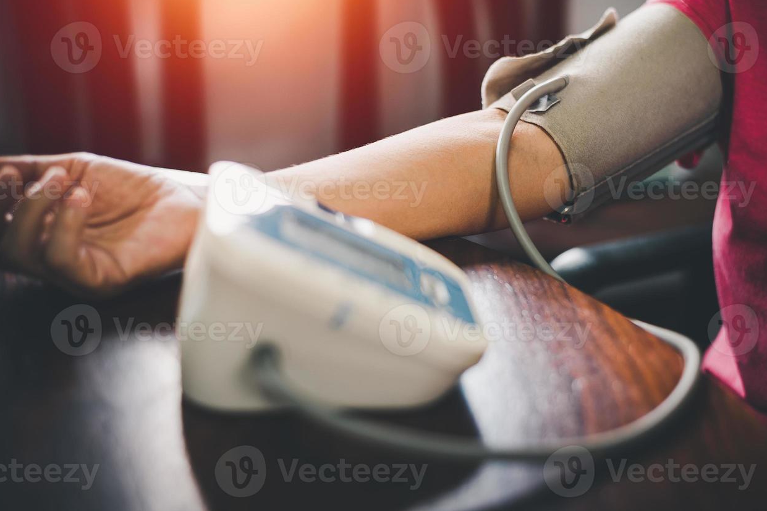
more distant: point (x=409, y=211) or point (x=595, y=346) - point (x=409, y=211)
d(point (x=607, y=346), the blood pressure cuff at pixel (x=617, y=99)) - 18 centimeters
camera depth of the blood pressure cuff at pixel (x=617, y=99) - 45 centimeters
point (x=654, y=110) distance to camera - 46 centimeters
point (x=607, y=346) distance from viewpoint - 31 centimeters
